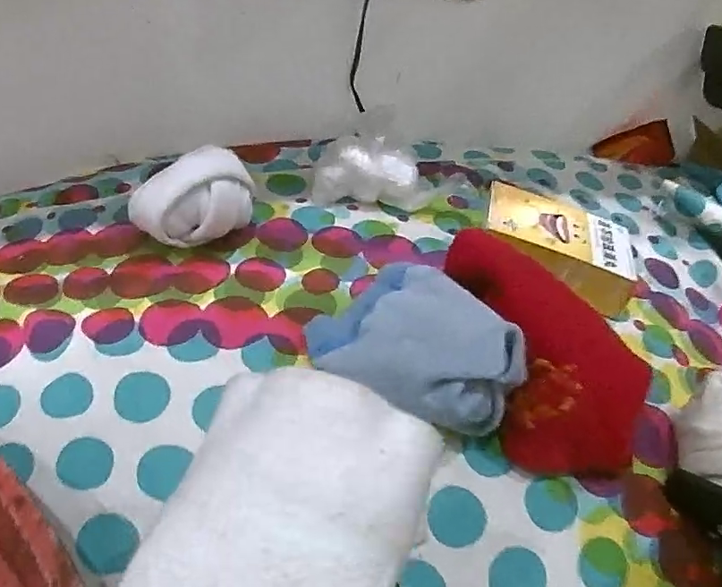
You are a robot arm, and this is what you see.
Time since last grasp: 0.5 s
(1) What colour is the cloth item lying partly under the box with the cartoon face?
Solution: Red
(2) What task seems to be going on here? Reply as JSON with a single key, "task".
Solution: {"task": "folding and sorting cloth items on a bed or covered surface"}
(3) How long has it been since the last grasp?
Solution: 0.5 s
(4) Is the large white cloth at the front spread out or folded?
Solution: It is folded into a thick, neat bundle.
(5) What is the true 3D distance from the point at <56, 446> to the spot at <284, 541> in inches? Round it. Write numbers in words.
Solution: six inches
